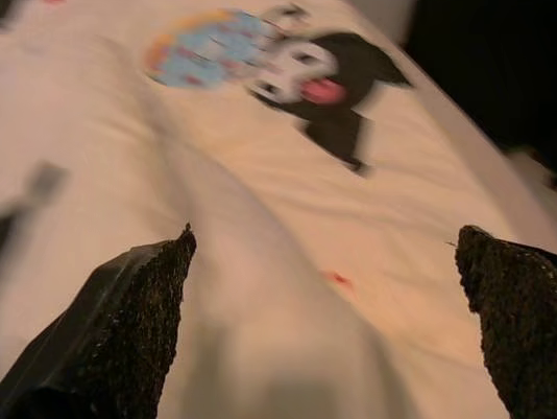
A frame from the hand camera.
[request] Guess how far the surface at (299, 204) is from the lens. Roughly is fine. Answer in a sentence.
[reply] In this image, the depth of the surface at (299, 204) is roughly 337 mm.
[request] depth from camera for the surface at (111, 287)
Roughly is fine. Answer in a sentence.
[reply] The surface at (111, 287) sits 75 mm from the camera.
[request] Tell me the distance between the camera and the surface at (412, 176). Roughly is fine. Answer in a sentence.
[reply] The camera is separated from the surface at (412, 176) by 348 mm.
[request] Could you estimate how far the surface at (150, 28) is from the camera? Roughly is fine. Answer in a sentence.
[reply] The z-distance from the camera to the surface at (150, 28) is 478 mm.
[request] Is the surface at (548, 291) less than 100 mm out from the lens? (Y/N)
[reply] Y
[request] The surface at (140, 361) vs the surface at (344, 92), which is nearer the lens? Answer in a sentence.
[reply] Between the surface at (140, 361) and the surface at (344, 92), the one more in the foreground is the surface at (140, 361).
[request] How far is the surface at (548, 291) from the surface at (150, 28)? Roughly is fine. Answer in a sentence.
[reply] The surface at (548, 291) and the surface at (150, 28) are 499 mm apart.
